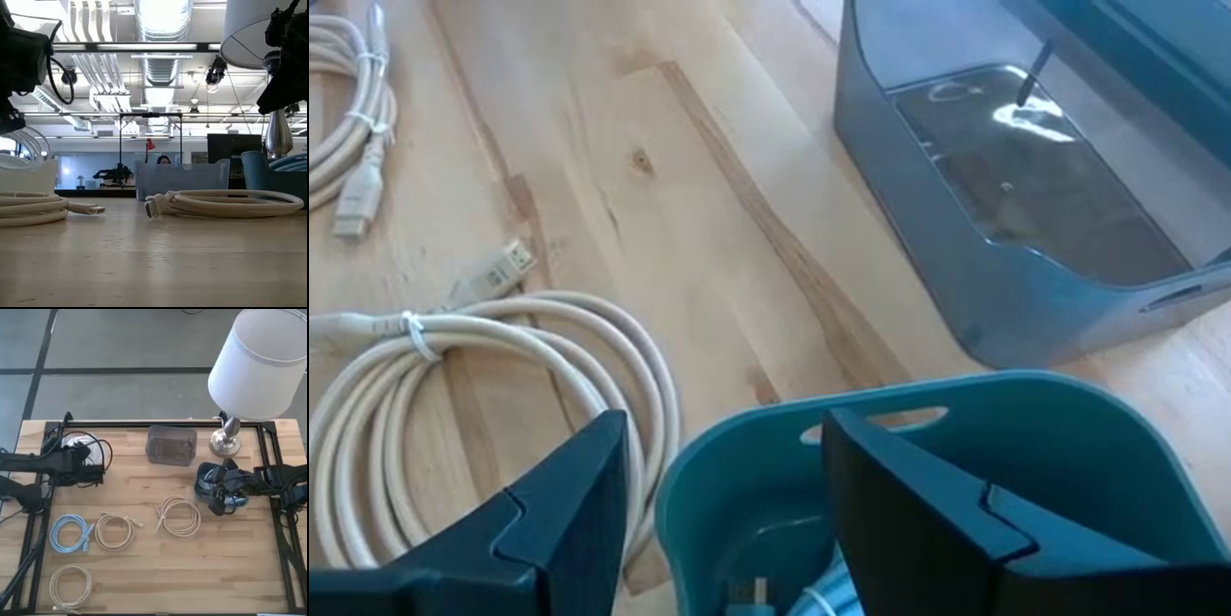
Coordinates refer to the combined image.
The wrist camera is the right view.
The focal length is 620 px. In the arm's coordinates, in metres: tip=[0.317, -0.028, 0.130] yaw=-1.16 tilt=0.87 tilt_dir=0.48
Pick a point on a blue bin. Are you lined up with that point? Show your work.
Blue bin: at (1063, 440)
Where the gripper would land, going straight down: (740, 570)
Offset right in the image ≈ 0.104 m
Offset up in the image ≈ 0.031 m
Image right, in the arm's axes = (cos(yaw), sin(yaw)) = (cos(-1.16), sin(-1.16)) = (0.399, -0.917)
Image up, in the arm's axes = (-sin(yaw), cos(yaw)) = (0.917, 0.399)
Move = offset right × image right + offset up × image up = 0.104 × (0.399, -0.917) + 0.031 × (0.917, 0.399) = (0.070, -0.083) m
Goal = tip + move = (0.317, -0.028) + (0.070, -0.083) = (0.387, -0.111) m
Length of the move = √(0.070² + (-0.083)²) = 0.109 m
Lined up (within 0.02 m)? 0.109 ≥ 0.02, so no
